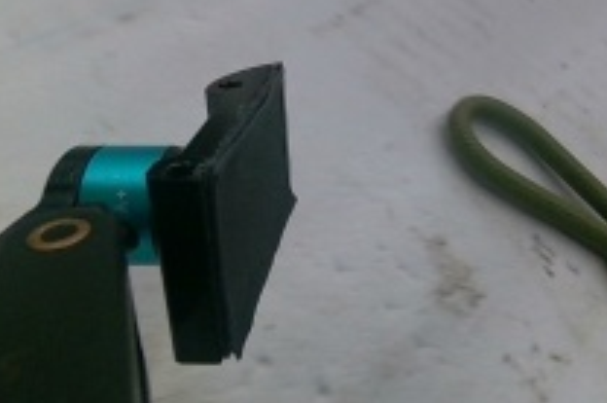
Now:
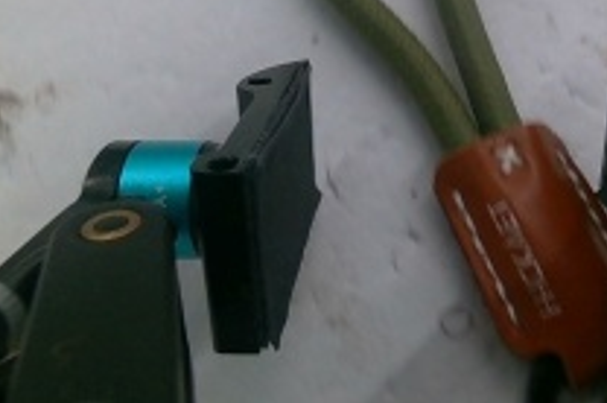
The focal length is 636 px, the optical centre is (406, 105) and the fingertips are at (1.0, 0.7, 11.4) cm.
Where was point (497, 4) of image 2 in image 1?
[352, 195]
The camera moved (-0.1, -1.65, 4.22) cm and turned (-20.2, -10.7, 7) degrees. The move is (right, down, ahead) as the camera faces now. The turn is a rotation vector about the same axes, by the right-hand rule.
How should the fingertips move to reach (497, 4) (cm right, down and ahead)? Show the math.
Match in image 1: (352, 195)
Lens distortion: small
Without the rotation = (352, 195) rotated by (20.2, 10.7, -7) degrees = (470, -33)
Shift in y = -33 - 4 = -37 px
Pixels from centre = -33 - 105 = -138 px
Depth = (focal length * move down - pixels from centre * move ahead) / shift = (636 * (-1.65) - (-138) * 4.22) / (-37) = (-1049.4 - (-582.36)) / (-37) = -467.04 / (-37) = 12.6 cm
Right of the camera = (x - centre x) * depth / focal length = (497 - 406) * 12.6 / 636 = 1.8 cm
Down from the camera = (y - centre y) * depth / focal length = (4 - 105) * 12.6 / 636 = -2.0 cm
Offset = (right, down, depth) - fingertips = (1.8, -2.0, 12.6) - (1.0, 0.7, 11.4) = (0.8, -2.7, 1.2) cm
Between the fingers? no
